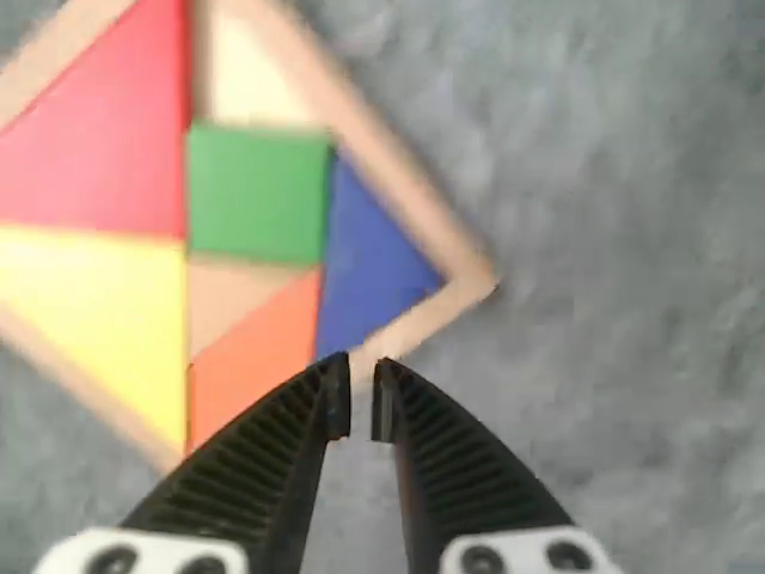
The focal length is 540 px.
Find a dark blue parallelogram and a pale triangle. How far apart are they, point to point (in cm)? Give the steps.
Dark blue parallelogram: pixel (368, 269), depth ~ 15.8 cm
Pale triangle: pixel (245, 78), depth ~ 14.0 cm
Offset across the image ~ 5.8 cm
Depth offset = 15.8 - 14.0 = 1.8 cm
Straight-line distance = sqrt(offset across the image**2 + depth offset**2) = sqrt(5.8**2 + 1.8**2) = 6.1 cm
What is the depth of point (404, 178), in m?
0.15
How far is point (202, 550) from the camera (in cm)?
7.3
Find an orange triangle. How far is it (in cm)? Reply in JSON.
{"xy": [245, 365], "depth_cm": 16.6}
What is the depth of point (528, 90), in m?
0.14
